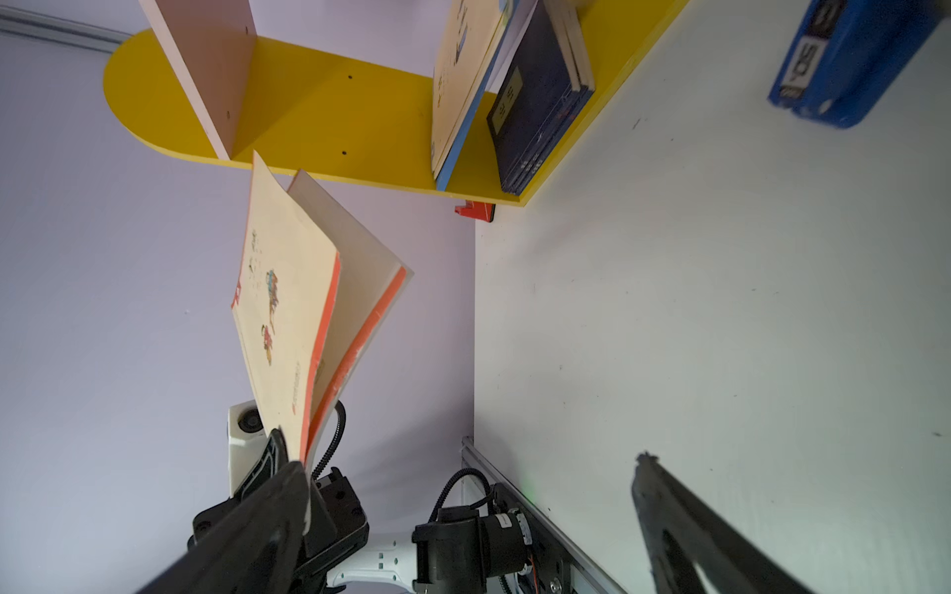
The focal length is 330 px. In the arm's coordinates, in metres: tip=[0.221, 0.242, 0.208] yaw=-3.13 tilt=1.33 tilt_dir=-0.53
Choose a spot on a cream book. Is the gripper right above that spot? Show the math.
Cream book: at (322, 281)
Spot straight below the gripper: (902, 422)
Error right in the picture: about -0.062 m
Error up in the picture: about 0.057 m
Picture right, in the arm's axes = (cos(yaw), sin(yaw)) = (cos(-3.13), sin(-3.13)) = (-1.000, -0.012)
Picture up, in the arm's axes = (-sin(yaw), cos(yaw)) = (0.012, -1.000)
Move = error right * picture right + error up * picture up = -0.062 * (-1.000, -0.012) + 0.057 * (0.012, -1.000) = (0.063, -0.056) m
Goal = tip + move = (0.221, 0.242) + (0.063, -0.056) = (0.284, 0.186) m
Distance to move = sqrt(0.063^2 + (-0.056)^2) = 0.084 m
Lined up (within 0.02 m)? 0.084 >= 0.02, so no
